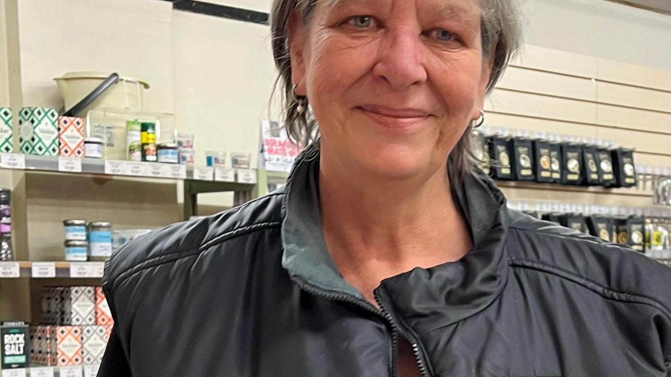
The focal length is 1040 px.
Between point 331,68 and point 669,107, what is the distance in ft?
19.6

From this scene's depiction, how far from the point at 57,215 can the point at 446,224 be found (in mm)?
3592

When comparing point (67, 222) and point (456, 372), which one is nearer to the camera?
point (456, 372)

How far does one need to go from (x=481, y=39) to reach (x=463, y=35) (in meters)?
0.06

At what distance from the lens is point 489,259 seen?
139 cm

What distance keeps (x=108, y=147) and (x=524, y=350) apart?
339 cm

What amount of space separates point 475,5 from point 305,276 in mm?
415

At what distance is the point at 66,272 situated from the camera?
13.9ft

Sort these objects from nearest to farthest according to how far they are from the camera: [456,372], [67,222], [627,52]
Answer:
[456,372]
[67,222]
[627,52]

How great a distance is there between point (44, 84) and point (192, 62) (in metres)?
0.86

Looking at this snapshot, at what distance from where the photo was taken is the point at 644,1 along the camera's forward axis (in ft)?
24.0

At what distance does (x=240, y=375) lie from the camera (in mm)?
1340

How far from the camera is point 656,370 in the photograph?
139cm

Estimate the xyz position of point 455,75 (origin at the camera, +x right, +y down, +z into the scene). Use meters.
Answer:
(0.16, -0.15, 1.33)

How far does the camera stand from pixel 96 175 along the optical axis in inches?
190

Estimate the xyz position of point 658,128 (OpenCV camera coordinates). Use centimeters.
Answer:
(214, -39, 676)

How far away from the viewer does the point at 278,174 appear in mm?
4885

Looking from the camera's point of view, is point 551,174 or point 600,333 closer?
point 600,333

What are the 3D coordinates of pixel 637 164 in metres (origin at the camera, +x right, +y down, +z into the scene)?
(1.96, -0.16, 6.65)

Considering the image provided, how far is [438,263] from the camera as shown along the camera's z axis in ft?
4.75

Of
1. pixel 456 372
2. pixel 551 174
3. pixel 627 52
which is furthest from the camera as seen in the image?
pixel 627 52

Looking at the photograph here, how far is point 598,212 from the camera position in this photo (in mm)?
6044
